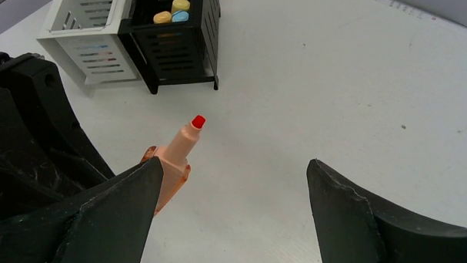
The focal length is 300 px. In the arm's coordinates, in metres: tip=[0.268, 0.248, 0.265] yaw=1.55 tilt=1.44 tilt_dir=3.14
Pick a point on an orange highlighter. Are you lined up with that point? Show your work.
Orange highlighter: at (173, 154)
Going straight down, the gripper lands at: (259, 255)
Gap right in the picture ≈ -0.032 m
Gap up in the picture ≈ 0.008 m
Picture right, in the arm's axes = (cos(yaw), sin(yaw)) = (cos(1.55), sin(1.55)) = (0.021, 1.000)
Picture up, in the arm's axes = (-sin(yaw), cos(yaw)) = (-1.000, 0.021)
Move = gap right · picture right + gap up · picture up = -0.032 · (0.021, 1.000) + 0.008 · (-1.000, 0.021) = (-0.009, -0.032) m
Goal = tip + move = (0.268, 0.248) + (-0.009, -0.032) = (0.259, 0.216) m
Length of the move = √((-0.009)² + (-0.032)²) = 0.033 m
Lined up (within 0.02 m)? 0.033 ≥ 0.02, so no
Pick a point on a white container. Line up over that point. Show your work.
White container: at (79, 32)
Going straight down, the gripper lands at: (259, 255)
Gap right in the picture ≈ -0.219 m
Gap up in the picture ≈ 0.242 m
Picture right, in the arm's axes = (cos(yaw), sin(yaw)) = (cos(1.55), sin(1.55)) = (0.021, 1.000)
Picture up, in the arm's axes = (-sin(yaw), cos(yaw)) = (-1.000, 0.021)
Move = gap right · picture right + gap up · picture up = -0.219 · (0.021, 1.000) + 0.242 · (-1.000, 0.021) = (-0.247, -0.214) m
Goal = tip + move = (0.268, 0.248) + (-0.247, -0.214) = (0.021, 0.034) m
Length of the move = √((-0.247)² + (-0.214)²) = 0.327 m
Already lined up (within 0.02 m)? 0.327 ≥ 0.02, so no
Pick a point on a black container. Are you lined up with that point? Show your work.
Black container: at (173, 52)
Going straight down, the gripper lands at: (259, 255)
Gap right in the picture ≈ -0.111 m
Gap up in the picture ≈ 0.249 m
Picture right, in the arm's axes = (cos(yaw), sin(yaw)) = (cos(1.55), sin(1.55)) = (0.021, 1.000)
Picture up, in the arm's axes = (-sin(yaw), cos(yaw)) = (-1.000, 0.021)
Move = gap right · picture right + gap up · picture up = -0.111 · (0.021, 1.000) + 0.249 · (-1.000, 0.021) = (-0.251, -0.106) m
Goal = tip + move = (0.268, 0.248) + (-0.251, -0.106) = (0.017, 0.142) m
Length of the move = √((-0.251)² + (-0.106)²) = 0.272 m
Lined up (within 0.02 m)? 0.272 ≥ 0.02, so no
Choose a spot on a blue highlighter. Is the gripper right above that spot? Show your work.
Blue highlighter: at (181, 15)
Going straight down, the gripper lands at: (259, 255)
Gap right in the picture ≈ -0.086 m
Gap up in the picture ≈ 0.259 m
Picture right, in the arm's axes = (cos(yaw), sin(yaw)) = (cos(1.55), sin(1.55)) = (0.021, 1.000)
Picture up, in the arm's axes = (-sin(yaw), cos(yaw)) = (-1.000, 0.021)
Move = gap right · picture right + gap up · picture up = -0.086 · (0.021, 1.000) + 0.259 · (-1.000, 0.021) = (-0.261, -0.081) m
Goal = tip + move = (0.268, 0.248) + (-0.261, -0.081) = (0.007, 0.167) m
Length of the move = √((-0.261)² + (-0.081)²) = 0.273 m
Lined up (within 0.02 m)? 0.273 ≥ 0.02, so no
